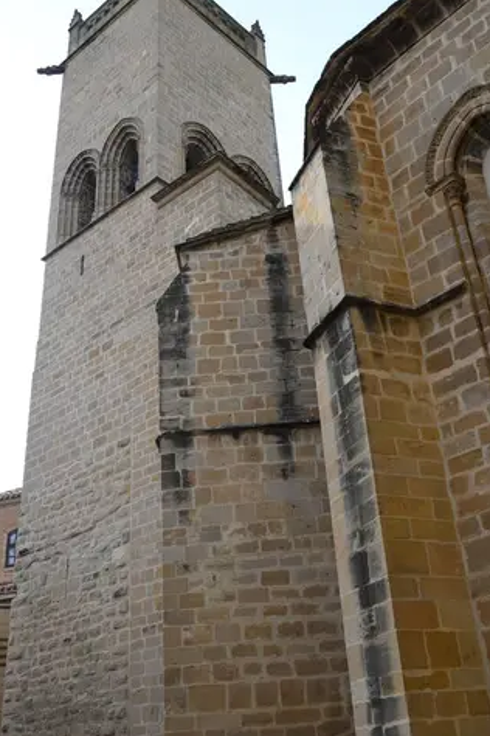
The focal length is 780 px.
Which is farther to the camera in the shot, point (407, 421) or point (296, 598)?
point (296, 598)

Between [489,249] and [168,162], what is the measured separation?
9.46 m

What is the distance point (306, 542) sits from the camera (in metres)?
6.27

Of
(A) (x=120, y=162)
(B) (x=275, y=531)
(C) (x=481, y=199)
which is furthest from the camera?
(A) (x=120, y=162)

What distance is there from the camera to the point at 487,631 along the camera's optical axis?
424 cm

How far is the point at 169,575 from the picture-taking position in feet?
20.2

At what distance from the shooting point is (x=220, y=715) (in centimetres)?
566

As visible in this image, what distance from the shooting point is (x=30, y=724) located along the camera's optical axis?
9999mm

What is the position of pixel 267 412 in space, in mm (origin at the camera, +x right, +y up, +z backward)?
(198, -389, -6836)

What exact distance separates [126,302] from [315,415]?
6.05 m

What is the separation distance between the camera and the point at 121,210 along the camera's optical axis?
13.5 metres

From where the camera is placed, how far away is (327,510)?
637 centimetres

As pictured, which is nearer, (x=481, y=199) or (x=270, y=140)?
(x=481, y=199)

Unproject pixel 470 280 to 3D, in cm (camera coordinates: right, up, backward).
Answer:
(146, 57, -501)

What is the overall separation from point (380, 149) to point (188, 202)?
6.29 metres

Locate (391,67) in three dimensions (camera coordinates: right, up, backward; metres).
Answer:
(1.17, 2.39, -6.20)

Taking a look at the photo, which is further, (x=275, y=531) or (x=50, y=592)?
(x=50, y=592)

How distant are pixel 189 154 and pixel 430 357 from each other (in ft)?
36.7

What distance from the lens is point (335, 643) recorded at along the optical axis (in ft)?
19.5

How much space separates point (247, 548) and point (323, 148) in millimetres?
3166

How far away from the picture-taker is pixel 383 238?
18.1 feet

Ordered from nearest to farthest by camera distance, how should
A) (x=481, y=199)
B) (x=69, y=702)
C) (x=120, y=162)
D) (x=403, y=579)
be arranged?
(x=403, y=579) → (x=481, y=199) → (x=69, y=702) → (x=120, y=162)

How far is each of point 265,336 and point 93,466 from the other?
4700 millimetres
